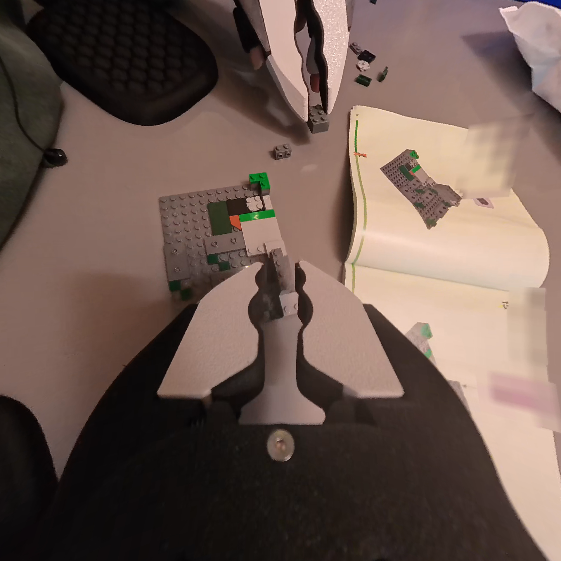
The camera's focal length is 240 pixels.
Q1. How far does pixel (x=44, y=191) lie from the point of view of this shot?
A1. Looks like 20.2 centimetres.

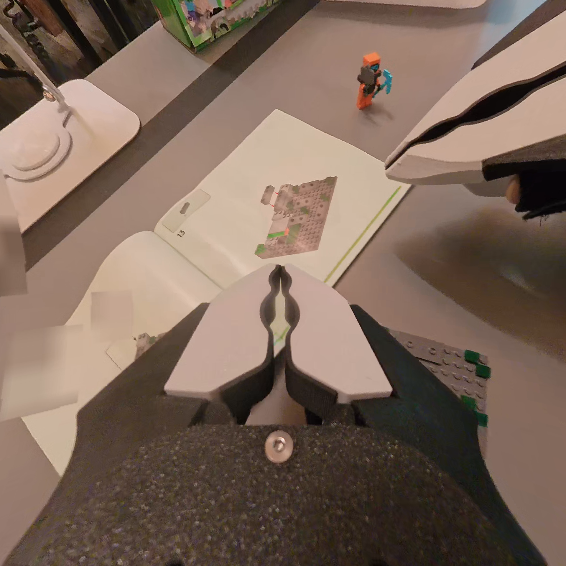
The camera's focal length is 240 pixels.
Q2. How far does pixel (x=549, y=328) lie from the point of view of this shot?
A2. Looks like 18.1 centimetres.

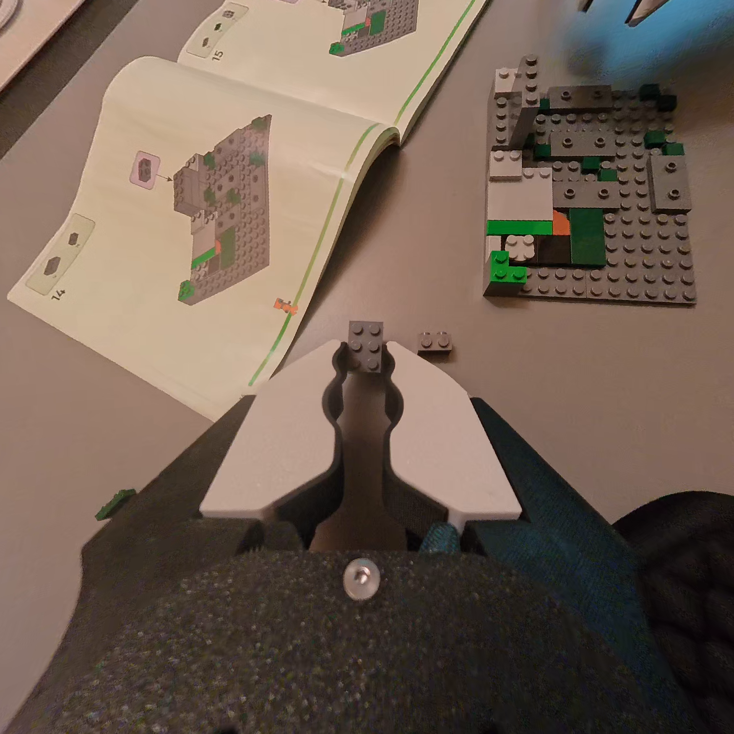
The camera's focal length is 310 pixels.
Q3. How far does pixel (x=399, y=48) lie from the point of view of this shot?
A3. Looks like 20.0 centimetres.

